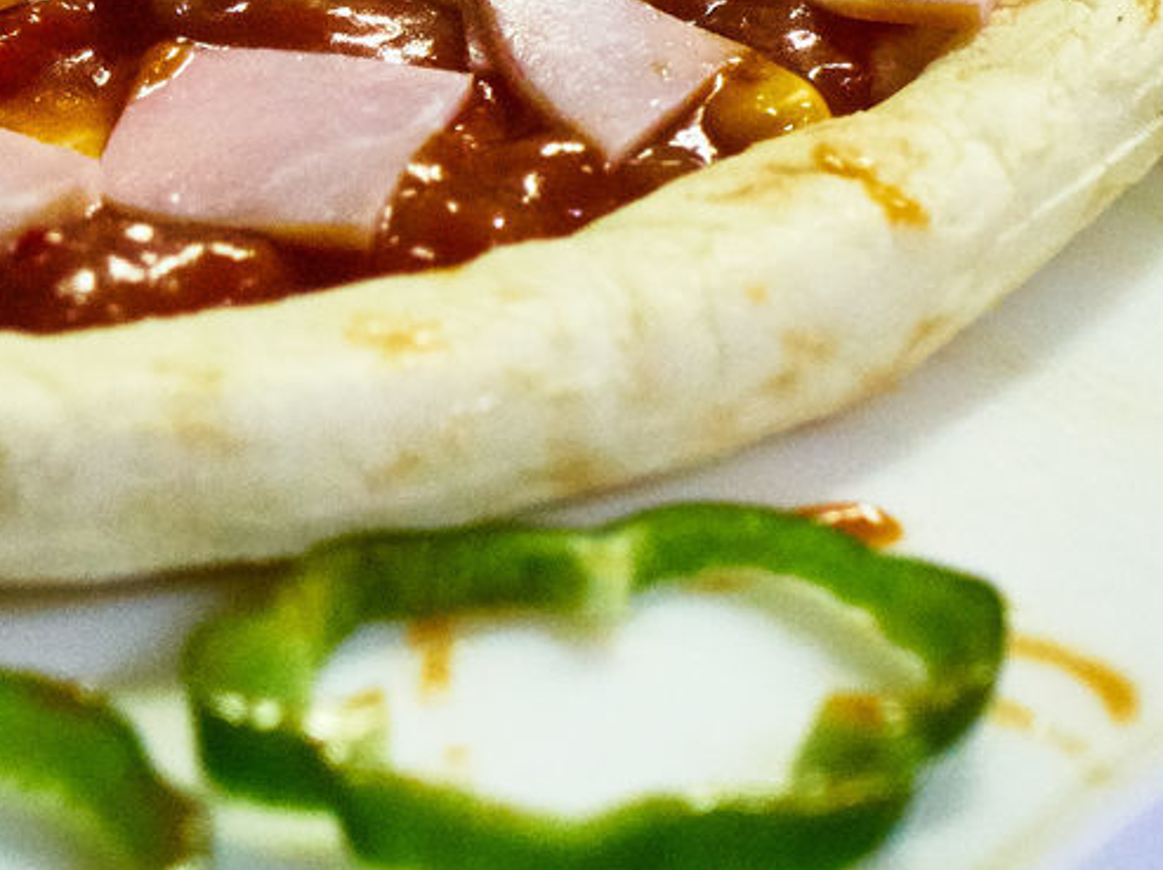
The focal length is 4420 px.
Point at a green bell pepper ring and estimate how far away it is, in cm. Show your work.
Position in the image: (593, 583)
Endpoints: (194, 715), (984, 703)
Size in the image = √((984 − 194)² + (715 − 703)²) = 790 px
Actual size ≈ 7.0 cm
Distance from the camera = focal length × actual size ÷ size in the image = 4420 × 7.0 ÷ 790 = 39.2 cm
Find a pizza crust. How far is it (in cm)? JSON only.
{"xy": [411, 347], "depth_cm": 41.5}
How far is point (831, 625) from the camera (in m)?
0.414
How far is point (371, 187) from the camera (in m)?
0.438
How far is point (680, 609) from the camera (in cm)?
41.6
